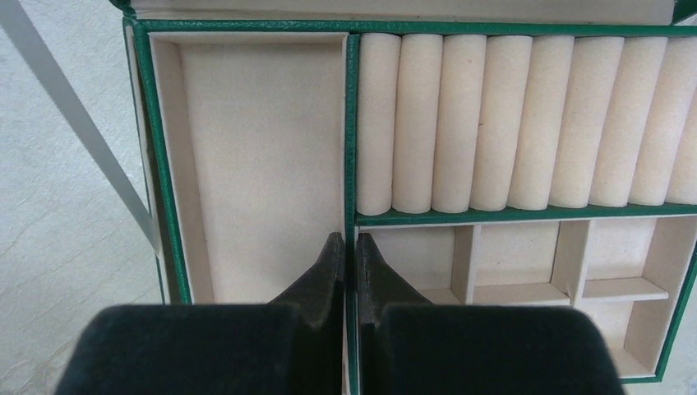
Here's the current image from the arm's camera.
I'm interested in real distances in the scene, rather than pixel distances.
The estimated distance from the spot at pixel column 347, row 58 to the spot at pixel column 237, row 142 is 0.052 m.
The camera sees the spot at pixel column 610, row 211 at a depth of 0.140 m.
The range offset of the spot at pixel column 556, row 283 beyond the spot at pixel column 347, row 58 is 0.051 m.
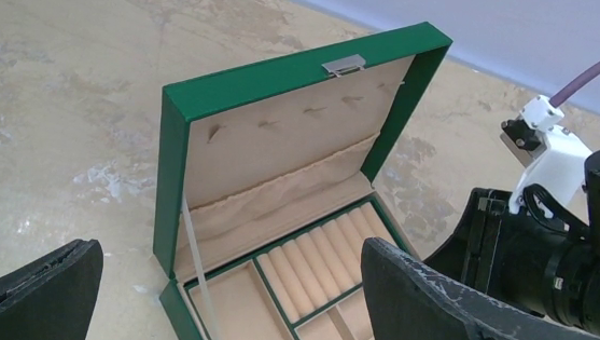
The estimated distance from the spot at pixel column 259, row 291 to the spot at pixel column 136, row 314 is 0.107 m.
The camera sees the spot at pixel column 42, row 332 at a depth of 0.100 m.
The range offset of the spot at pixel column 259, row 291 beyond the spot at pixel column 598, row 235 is 0.121 m.
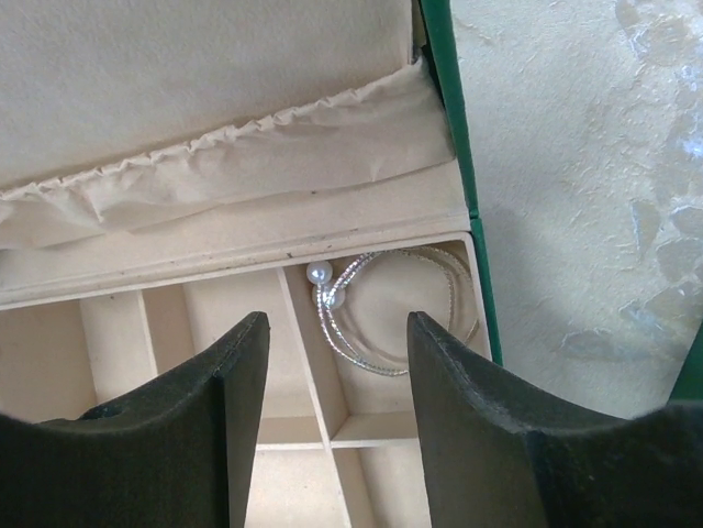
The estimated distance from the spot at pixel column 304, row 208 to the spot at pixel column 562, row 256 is 0.113 m.
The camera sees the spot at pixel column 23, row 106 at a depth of 0.106 m.
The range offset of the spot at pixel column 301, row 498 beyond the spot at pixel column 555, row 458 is 0.192 m.
